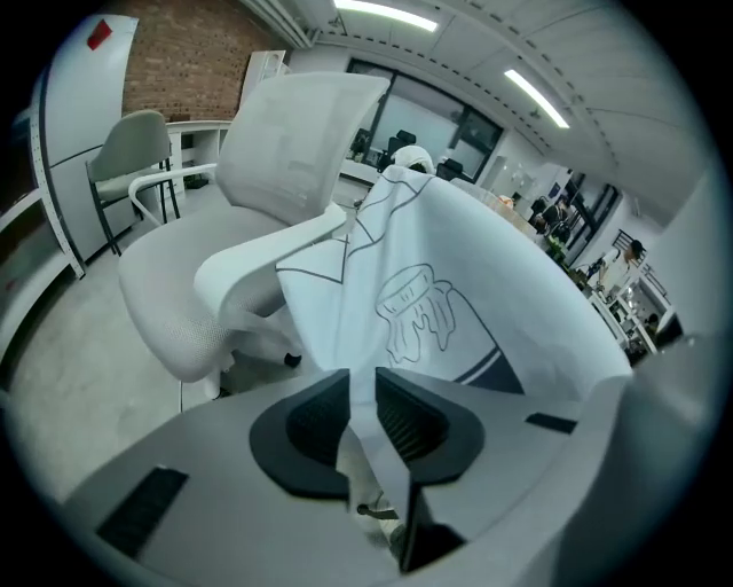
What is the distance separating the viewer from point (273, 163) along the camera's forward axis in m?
0.334

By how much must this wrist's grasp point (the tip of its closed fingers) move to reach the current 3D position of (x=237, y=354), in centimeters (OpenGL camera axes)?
(-48.4, -20.1, -43.0)

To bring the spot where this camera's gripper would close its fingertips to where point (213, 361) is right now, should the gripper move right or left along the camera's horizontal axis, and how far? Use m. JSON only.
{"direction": "left", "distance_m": 0.264}

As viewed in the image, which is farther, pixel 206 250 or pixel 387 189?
pixel 206 250

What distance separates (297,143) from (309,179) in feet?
0.302

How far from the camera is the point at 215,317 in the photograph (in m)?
0.136

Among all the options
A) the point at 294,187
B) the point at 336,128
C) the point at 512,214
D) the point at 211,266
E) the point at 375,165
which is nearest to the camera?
the point at 211,266

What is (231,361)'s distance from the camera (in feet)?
1.622

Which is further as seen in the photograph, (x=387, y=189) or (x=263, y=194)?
(x=263, y=194)

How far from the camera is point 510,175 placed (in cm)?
247.9

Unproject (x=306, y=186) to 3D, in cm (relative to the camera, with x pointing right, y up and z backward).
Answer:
(-13.0, 22.8, -34.6)

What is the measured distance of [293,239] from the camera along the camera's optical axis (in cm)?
20.6

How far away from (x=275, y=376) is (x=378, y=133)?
13.757ft

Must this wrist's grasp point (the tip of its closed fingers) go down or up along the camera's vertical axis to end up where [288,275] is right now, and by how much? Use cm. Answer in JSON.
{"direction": "up", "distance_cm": 6.5}

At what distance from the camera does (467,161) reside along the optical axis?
2.977 meters

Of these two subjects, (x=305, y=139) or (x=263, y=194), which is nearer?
(x=305, y=139)

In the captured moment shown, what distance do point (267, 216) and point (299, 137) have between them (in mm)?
283

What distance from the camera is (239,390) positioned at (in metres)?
0.460

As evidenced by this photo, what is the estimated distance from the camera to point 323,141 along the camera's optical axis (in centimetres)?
28.8

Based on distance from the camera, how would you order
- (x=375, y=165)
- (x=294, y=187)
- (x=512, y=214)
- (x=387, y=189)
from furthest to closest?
(x=375, y=165) → (x=512, y=214) → (x=294, y=187) → (x=387, y=189)

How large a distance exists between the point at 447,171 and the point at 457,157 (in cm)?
113.2

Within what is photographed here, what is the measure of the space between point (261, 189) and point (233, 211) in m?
0.182

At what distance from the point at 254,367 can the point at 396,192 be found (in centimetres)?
68.9

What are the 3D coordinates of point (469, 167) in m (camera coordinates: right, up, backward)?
(2.364, 2.694, -3.071)

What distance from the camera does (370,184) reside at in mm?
3368

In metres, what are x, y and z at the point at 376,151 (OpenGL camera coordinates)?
(0.256, 2.847, -3.072)

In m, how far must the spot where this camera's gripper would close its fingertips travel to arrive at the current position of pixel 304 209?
0.400
